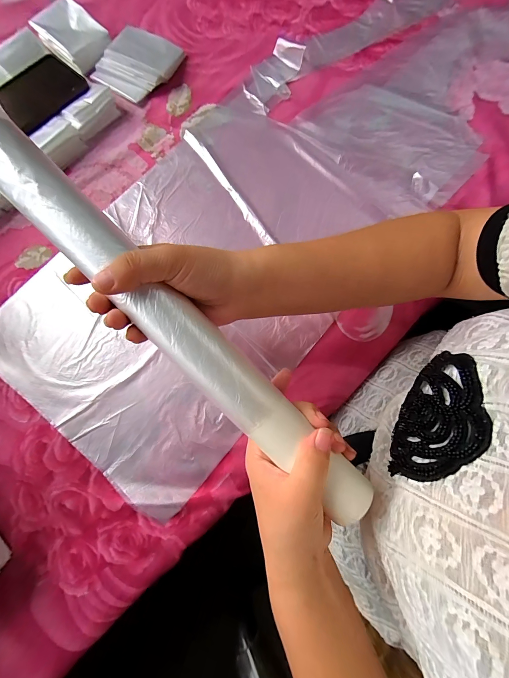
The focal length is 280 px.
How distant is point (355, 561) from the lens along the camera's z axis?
0.962 feet

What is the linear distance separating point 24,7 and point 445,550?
0.785m

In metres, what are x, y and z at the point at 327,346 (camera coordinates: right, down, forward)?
(0.082, 0.008, 0.317)

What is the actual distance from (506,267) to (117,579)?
0.430m

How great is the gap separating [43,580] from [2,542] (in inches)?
2.09

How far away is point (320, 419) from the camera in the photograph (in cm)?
20.0

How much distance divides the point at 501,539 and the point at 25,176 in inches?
13.35

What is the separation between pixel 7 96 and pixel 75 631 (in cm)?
62.7

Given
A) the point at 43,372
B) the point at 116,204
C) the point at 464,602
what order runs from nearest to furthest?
the point at 464,602, the point at 43,372, the point at 116,204

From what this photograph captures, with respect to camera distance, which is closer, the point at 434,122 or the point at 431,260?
the point at 431,260

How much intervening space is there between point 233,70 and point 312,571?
0.569m

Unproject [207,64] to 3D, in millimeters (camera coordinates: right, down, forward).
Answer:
(-65, -381, 392)

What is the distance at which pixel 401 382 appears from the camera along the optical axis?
0.303 meters

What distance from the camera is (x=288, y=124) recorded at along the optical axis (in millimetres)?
369

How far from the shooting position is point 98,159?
360 mm

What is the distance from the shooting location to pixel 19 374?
1.009ft

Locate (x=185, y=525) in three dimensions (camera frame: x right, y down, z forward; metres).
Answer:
(-0.070, 0.189, 0.285)

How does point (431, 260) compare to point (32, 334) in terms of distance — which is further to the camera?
point (32, 334)

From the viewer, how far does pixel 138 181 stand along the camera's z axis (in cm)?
35.6

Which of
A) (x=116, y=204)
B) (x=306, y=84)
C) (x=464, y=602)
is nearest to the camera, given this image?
(x=464, y=602)

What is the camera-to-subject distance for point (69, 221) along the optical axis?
0.593 feet

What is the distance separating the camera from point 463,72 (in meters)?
0.384

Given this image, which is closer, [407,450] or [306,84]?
[407,450]
